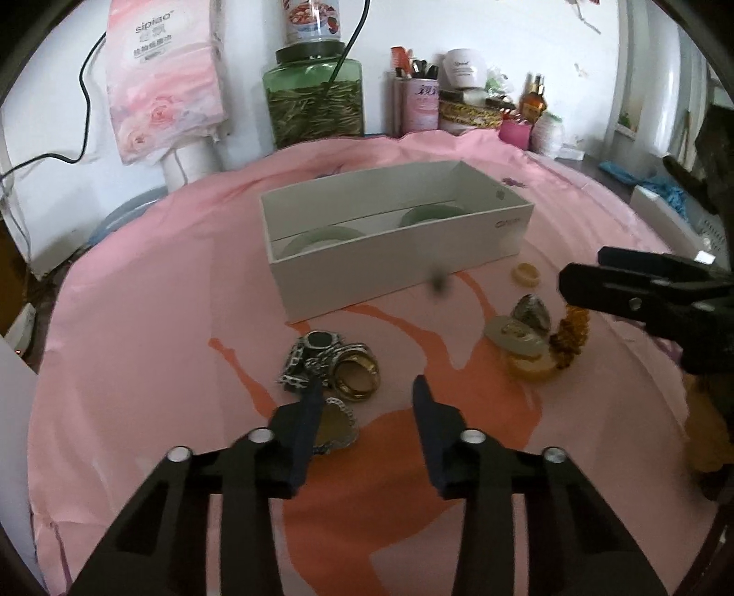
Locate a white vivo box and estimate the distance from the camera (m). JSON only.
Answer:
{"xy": [403, 271], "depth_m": 0.170}

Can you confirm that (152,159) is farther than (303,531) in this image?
Yes

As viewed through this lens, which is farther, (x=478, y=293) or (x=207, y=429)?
(x=478, y=293)

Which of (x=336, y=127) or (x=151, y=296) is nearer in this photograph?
(x=151, y=296)

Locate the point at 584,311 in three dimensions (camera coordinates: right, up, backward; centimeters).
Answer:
(14.0, 0.0, -14.3)

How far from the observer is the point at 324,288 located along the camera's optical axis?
0.15m

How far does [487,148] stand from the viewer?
34.4 cm

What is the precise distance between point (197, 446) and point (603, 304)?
197 millimetres

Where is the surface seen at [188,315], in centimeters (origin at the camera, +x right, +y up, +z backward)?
(-12.7, -0.3, -17.1)

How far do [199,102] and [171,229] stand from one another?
140mm

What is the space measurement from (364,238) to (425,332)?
63 mm

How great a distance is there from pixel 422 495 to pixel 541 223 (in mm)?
265

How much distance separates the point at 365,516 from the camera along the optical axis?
9.6cm

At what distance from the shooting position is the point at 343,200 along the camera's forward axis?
0.720 feet

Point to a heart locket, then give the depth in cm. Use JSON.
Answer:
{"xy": [337, 429], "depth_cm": 11.7}

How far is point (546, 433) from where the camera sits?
0.11 meters

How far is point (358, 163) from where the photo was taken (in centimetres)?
31.3

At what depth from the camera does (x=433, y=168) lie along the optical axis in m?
0.23

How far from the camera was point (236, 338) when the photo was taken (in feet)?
0.52
